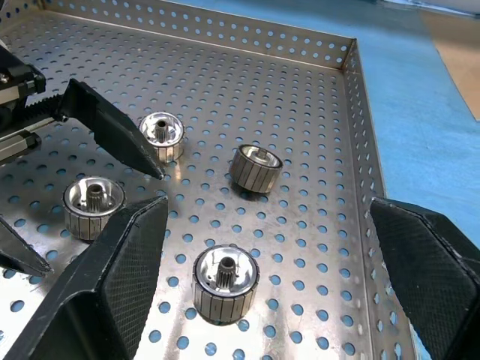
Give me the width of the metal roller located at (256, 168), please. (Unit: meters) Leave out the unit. 0.033
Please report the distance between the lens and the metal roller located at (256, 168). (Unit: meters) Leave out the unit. 0.204
